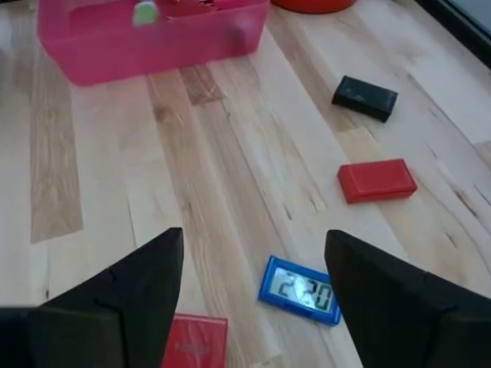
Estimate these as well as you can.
- The block seen at (377, 180) — how wide is it in reality?
- Somewhere near 0.037m.
- What's the physical length of the block seen at (377, 180)?
- Roughly 0.064m at its longest.
- please estimate depth for the pink tray
- Around 0.359m.
- What's the distance from my viewpoint to the blue rectangular plastic clock?
- Estimated at 0.254m.
- If I drew a straight line from the block seen at (377, 180) to the pink tray seen at (104, 50), how long would it be?
- Close to 0.311m.
- How far from the camera would you say the block seen at (377, 180) is?
- That's 0.300m.
